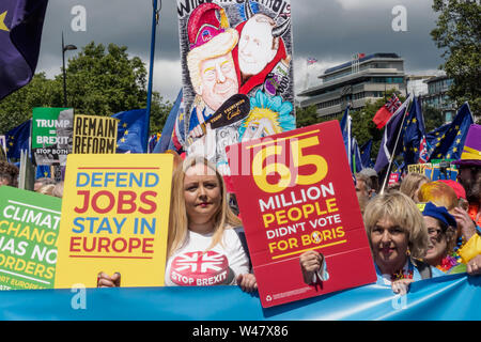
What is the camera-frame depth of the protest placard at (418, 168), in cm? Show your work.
Edge pixels: (407, 168), (432, 168)
Physical size across the line of sight ≈ 38.1 cm
Size in pixels = 432 - 407 = 25 px
Focal length ≈ 650 px
Depth = focal length · physical size / size in pixels = 650 · 38.1 / 25 = 990.6 cm
